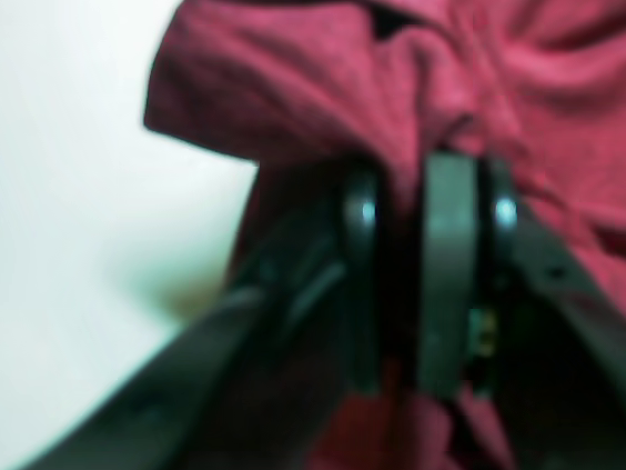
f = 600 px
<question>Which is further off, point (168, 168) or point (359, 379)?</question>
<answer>Point (168, 168)</answer>
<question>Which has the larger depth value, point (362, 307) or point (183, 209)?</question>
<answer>Point (183, 209)</answer>
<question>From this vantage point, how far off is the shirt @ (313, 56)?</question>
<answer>0.107 metres</answer>
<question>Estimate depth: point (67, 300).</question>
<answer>0.168 metres</answer>
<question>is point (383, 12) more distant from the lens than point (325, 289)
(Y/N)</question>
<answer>Y</answer>
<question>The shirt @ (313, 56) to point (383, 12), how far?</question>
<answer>0.019 metres</answer>
